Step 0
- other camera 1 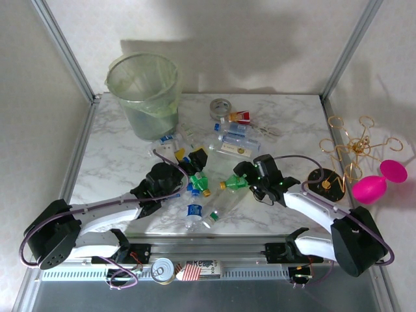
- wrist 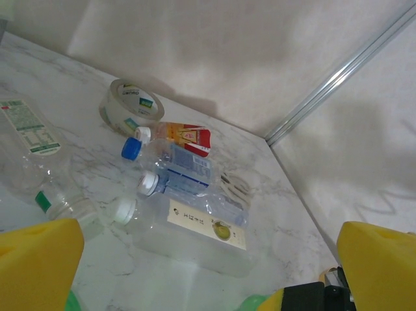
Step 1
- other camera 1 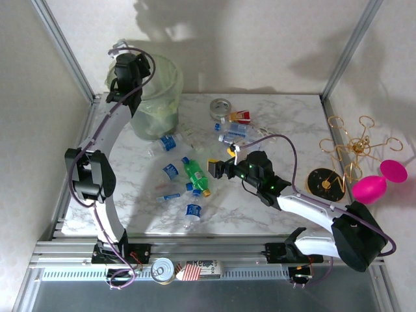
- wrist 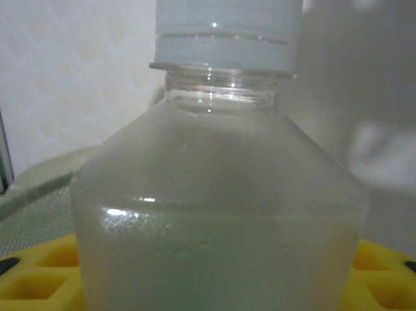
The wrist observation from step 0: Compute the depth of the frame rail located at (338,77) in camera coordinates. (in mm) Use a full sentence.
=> The z-distance from the camera to the frame rail located at (338,77) is 735 mm.
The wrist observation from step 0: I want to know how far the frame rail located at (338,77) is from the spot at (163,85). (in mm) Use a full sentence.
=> Measured point to point, the frame rail located at (338,77) and the spot at (163,85) are 507 mm apart.
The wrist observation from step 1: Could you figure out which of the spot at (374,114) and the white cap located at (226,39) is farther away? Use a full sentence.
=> From the camera's viewpoint, the farther of the spot at (374,114) and the white cap located at (226,39) is the spot at (374,114).
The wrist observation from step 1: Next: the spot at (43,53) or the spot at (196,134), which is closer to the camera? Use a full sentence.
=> Out of the spot at (43,53) and the spot at (196,134), closest to the camera is the spot at (196,134).
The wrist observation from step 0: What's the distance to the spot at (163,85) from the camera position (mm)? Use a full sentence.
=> In camera coordinates, the spot at (163,85) has a depth of 599 mm.
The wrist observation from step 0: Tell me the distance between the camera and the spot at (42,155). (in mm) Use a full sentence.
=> The distance between the lens and the spot at (42,155) is 246 mm.
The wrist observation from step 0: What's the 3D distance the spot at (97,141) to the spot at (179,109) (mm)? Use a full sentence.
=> A straight line from the spot at (97,141) to the spot at (179,109) would be 270 mm long.
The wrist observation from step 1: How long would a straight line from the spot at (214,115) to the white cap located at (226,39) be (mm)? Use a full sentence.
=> The distance from the spot at (214,115) to the white cap located at (226,39) is 22 mm.
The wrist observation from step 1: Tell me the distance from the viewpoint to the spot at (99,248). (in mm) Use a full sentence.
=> The spot at (99,248) has a depth from the camera of 50 mm.
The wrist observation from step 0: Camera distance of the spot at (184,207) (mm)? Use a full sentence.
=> The spot at (184,207) appears at a camera distance of 321 mm.
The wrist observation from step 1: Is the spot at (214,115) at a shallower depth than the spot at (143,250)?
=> no
